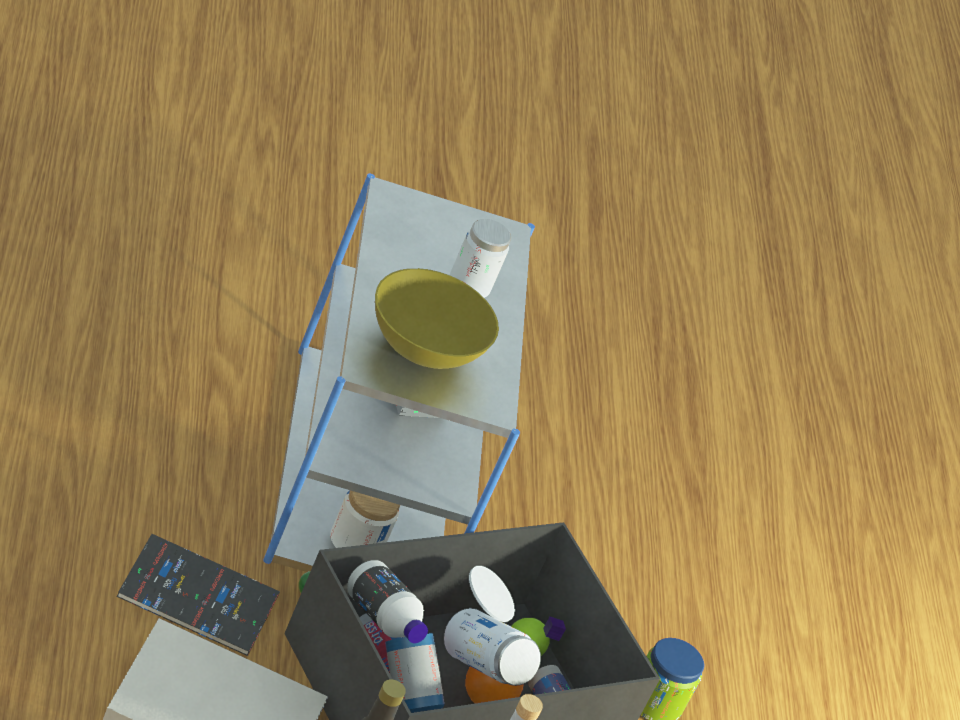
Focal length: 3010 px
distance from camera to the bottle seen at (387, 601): 4.05 m
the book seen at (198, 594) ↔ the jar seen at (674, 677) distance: 0.68 m
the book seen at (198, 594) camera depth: 4.19 m
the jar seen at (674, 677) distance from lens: 4.25 m
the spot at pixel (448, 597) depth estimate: 4.31 m
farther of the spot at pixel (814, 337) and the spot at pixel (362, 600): the spot at pixel (814, 337)
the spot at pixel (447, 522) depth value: 4.49 m
